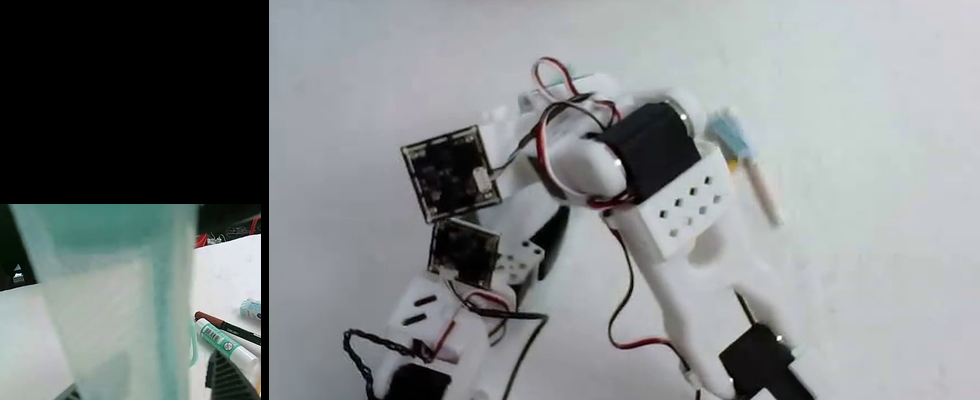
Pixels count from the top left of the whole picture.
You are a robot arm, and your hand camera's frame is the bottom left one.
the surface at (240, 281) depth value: 353 millimeters
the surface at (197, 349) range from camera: 271 millimeters
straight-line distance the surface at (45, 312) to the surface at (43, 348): 57 millimeters
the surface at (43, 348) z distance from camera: 289 millimeters
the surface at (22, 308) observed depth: 339 millimeters
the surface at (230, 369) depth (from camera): 101 millimeters
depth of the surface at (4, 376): 266 millimeters
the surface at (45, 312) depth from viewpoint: 329 millimeters
